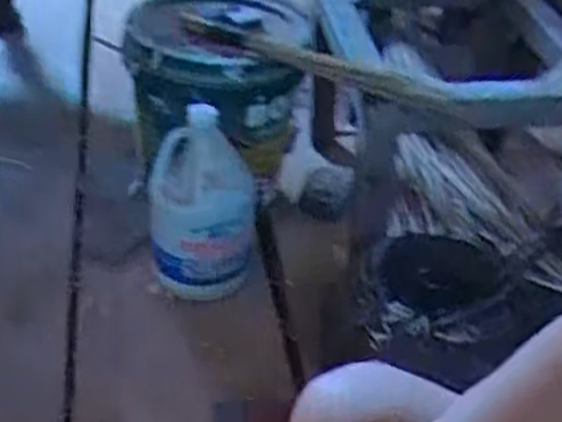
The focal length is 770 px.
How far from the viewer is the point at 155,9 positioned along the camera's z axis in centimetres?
120.0

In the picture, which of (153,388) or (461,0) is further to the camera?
(461,0)

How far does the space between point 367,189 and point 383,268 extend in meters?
0.29

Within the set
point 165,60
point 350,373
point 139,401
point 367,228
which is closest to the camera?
point 350,373

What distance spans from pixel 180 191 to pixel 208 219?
0.06 metres

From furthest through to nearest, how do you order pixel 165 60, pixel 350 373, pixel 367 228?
1. pixel 367 228
2. pixel 165 60
3. pixel 350 373

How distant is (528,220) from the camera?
3.936 feet

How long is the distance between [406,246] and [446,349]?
17.0cm

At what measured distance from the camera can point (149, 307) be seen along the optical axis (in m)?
1.14

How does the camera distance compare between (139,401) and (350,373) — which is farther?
(139,401)

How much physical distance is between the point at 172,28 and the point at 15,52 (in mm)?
810

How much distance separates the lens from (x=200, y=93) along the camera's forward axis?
115.7 centimetres

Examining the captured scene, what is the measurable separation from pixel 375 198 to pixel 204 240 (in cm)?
37.7

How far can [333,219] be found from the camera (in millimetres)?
1418

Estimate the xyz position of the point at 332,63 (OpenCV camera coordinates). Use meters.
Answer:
(0.074, -0.213, 1.104)

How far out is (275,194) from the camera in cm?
130.6

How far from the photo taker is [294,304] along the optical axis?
110.7 cm

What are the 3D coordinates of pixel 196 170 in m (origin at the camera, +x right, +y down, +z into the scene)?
(-0.116, -0.056, 1.054)

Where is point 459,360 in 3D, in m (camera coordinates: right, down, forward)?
(0.220, 0.184, 0.948)

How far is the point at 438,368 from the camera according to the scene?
37.22 inches

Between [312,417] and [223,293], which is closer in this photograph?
[312,417]

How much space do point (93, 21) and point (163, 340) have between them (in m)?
1.04

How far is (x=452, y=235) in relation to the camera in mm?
1147
